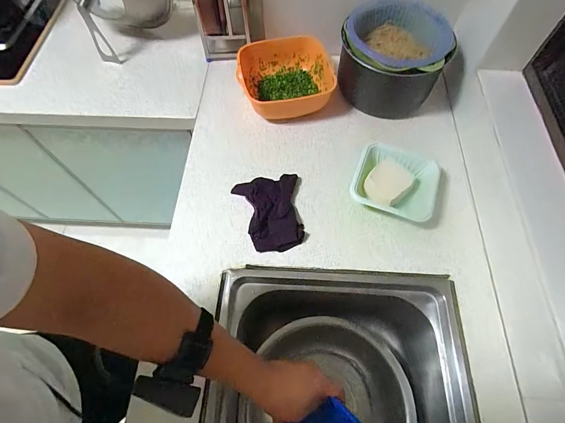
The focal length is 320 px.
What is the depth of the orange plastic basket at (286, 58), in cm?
73.0
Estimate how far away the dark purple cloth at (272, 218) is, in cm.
62.8
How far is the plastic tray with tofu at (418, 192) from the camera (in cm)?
63.3
